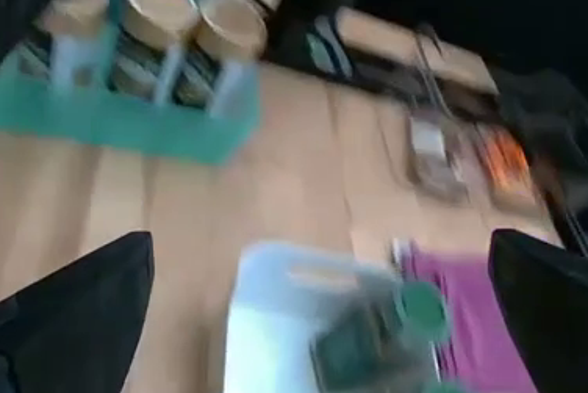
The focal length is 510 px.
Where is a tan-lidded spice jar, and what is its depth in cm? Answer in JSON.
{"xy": [160, 13], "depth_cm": 38.4}
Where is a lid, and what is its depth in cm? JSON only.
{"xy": [419, 304], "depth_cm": 31.1}
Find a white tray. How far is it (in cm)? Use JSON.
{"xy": [299, 285], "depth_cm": 36.7}
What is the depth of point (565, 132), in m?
0.637
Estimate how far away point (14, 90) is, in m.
0.375
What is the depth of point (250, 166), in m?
0.484
